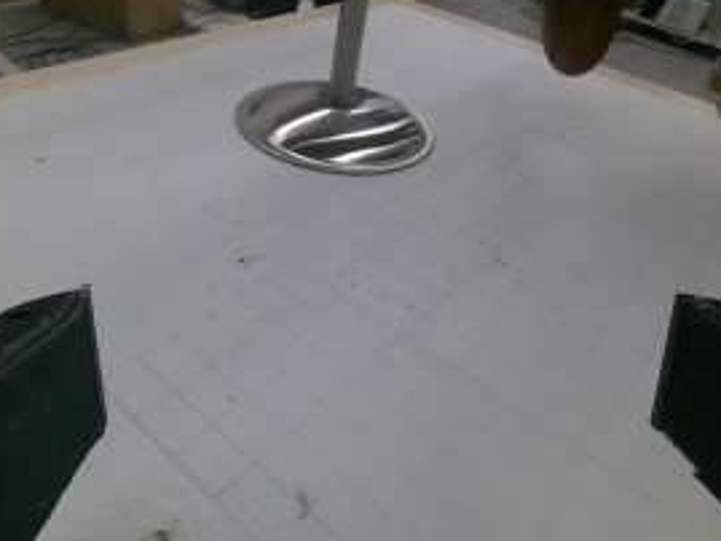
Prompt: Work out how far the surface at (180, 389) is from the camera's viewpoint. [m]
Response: Approximately 0.237 metres.

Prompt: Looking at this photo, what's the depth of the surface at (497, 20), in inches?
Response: That's 120.2 inches.

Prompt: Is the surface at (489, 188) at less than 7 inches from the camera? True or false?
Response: false

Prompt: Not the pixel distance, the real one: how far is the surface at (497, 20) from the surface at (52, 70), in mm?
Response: Close to 2987 millimetres.

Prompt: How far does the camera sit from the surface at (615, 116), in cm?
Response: Estimated at 55.1 centimetres.

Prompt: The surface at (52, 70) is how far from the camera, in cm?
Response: I'd say 44.8 centimetres.

